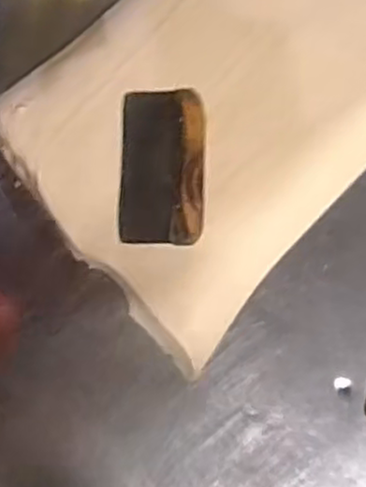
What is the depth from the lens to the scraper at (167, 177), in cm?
65.7
